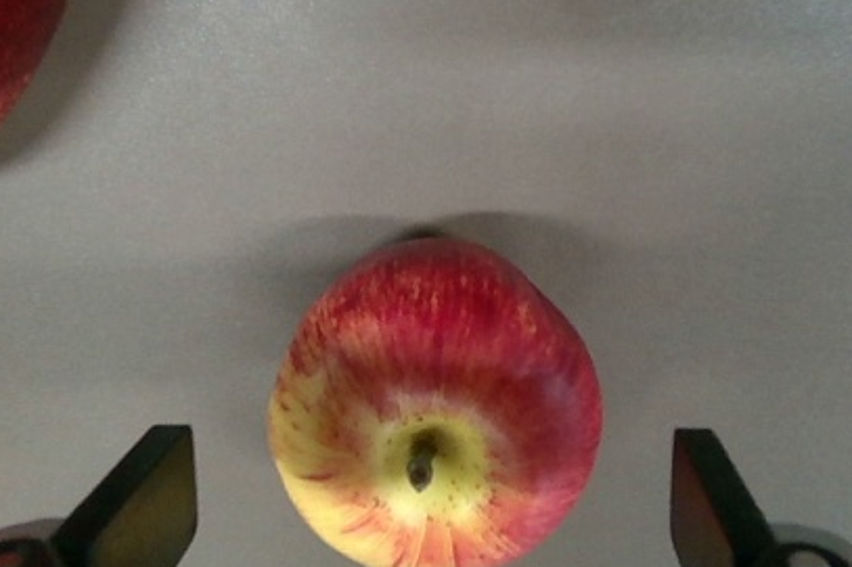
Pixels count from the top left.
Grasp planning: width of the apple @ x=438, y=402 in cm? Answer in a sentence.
I'd put it at 7.2 centimetres.
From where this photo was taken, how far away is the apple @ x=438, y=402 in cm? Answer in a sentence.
I'd say 16.6 centimetres.
